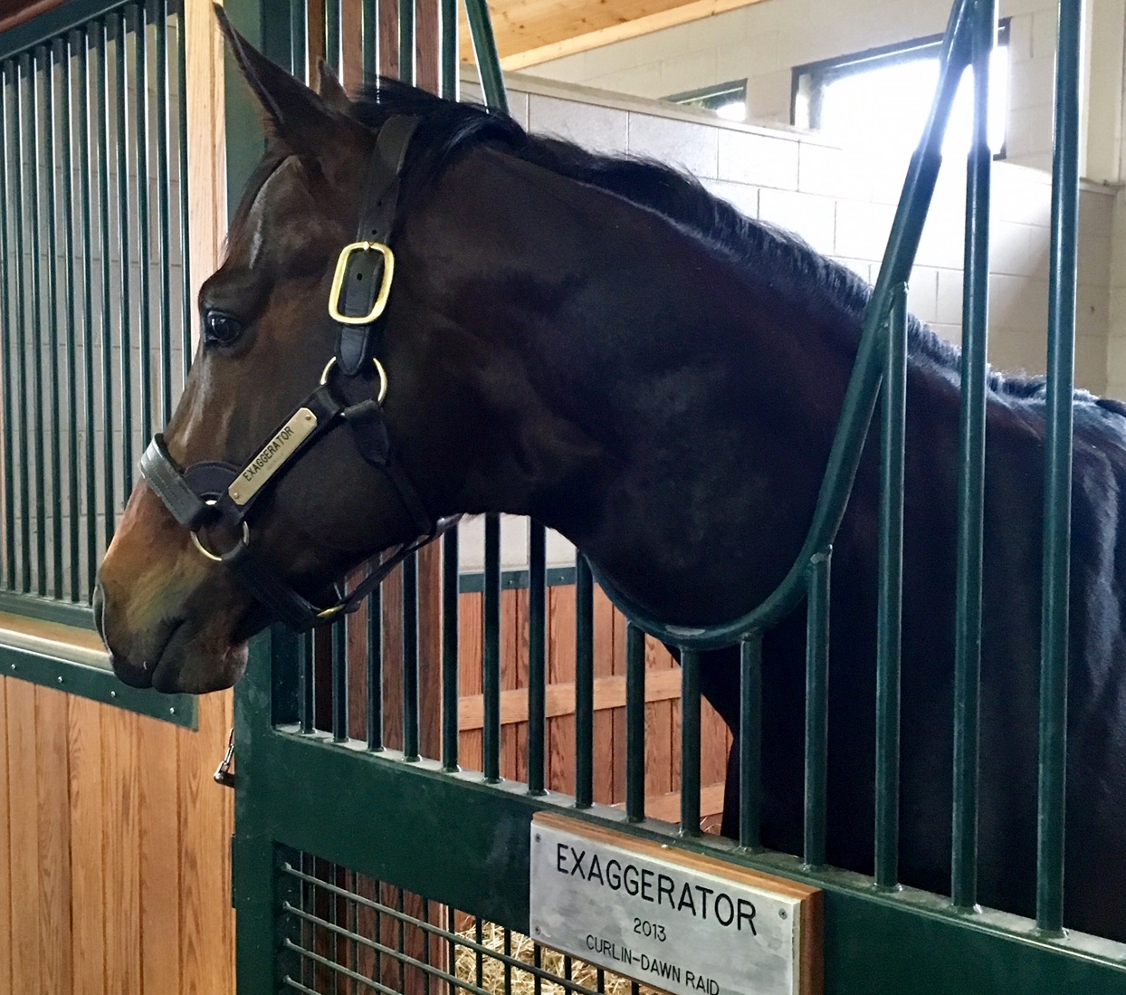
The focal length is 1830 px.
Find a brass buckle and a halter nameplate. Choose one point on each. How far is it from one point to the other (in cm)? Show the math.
Brass buckle: at (341, 282), depth ≈ 155.6 cm
Halter nameplate: at (272, 456), depth ≈ 157.7 cm
Difference across the image ≈ 16.0 cm
Depth difference = 157.7 - 155.6 = 2.1 cm
Straight-line distance = √(difference across the image² + depth difference²) = √(16.0² + 2.1²) = 16.1 cm
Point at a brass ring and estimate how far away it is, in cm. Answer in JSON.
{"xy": [376, 369], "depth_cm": 155.1}
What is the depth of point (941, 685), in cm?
156.0
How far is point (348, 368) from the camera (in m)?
1.547
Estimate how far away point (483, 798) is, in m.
1.720
